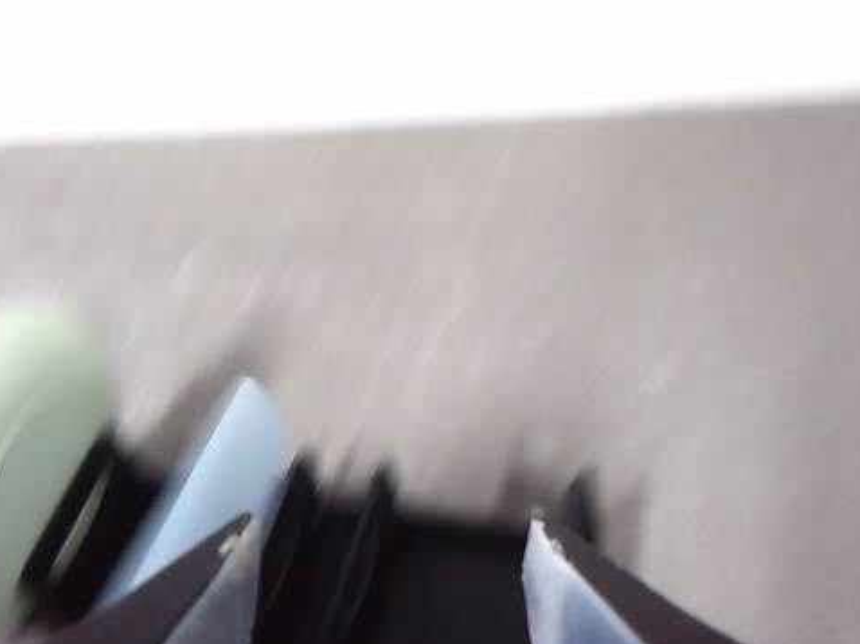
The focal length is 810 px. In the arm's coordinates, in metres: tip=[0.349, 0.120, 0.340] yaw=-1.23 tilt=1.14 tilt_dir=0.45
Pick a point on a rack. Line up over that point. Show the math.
Rack: at (452, 614)
Where the gripper would land: below the image
Gap right in the image ≈ -0.032 m
Gap up in the image ≈ 0.141 m
Image right, in the arm's axes = (cos(yaw), sin(yaw)) = (cos(-1.23), sin(-1.23)) = (0.334, -0.942)
Image up, in the arm's axes = (-sin(yaw), cos(yaw)) = (0.942, 0.334)
Move = gap right · image right + gap up · image up = -0.032 · (0.334, -0.942) + 0.141 · (0.942, 0.334) = (0.122, 0.077) m
Target = tip + move = (0.349, 0.120) + (0.122, 0.077) = (0.471, 0.197) m
Distance to move = √(0.122² + 0.077²) = 0.144 m
Lined up to begin with (within 0.02 m)? 0.144 ≥ 0.02, so no
